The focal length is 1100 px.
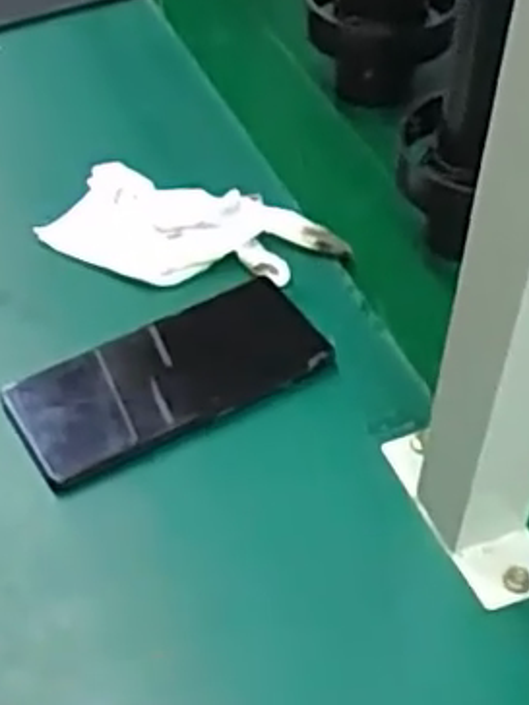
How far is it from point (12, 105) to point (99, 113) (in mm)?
60

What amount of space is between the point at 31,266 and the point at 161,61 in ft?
0.69

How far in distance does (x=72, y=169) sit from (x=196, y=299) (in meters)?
0.13

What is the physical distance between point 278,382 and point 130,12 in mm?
367

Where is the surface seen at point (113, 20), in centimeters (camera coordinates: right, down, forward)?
(-11.0, -23.9, 79.6)

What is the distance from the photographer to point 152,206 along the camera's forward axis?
644 mm

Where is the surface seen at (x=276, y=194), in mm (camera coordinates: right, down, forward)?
(6, -97, 682)

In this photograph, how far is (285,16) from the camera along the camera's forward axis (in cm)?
89.6

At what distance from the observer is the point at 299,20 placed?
2.925 feet

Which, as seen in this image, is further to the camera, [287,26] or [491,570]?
[287,26]

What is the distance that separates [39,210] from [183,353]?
0.464 feet

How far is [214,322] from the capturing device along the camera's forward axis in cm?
58.4

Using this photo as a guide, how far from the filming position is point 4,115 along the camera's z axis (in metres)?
0.70

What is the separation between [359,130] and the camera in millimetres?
750

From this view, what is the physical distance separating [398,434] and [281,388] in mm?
63

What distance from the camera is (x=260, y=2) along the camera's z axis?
899 millimetres

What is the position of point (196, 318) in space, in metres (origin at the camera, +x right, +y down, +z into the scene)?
(-0.037, -0.018, 0.585)

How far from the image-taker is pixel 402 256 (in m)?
0.73

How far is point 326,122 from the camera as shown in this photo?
2.474 feet
